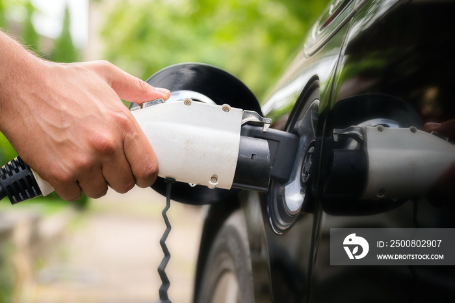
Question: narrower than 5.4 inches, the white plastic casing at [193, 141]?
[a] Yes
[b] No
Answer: a

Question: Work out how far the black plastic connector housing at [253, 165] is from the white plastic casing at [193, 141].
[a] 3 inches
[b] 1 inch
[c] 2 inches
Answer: a

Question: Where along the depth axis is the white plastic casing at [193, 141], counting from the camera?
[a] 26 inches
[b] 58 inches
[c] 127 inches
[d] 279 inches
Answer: a

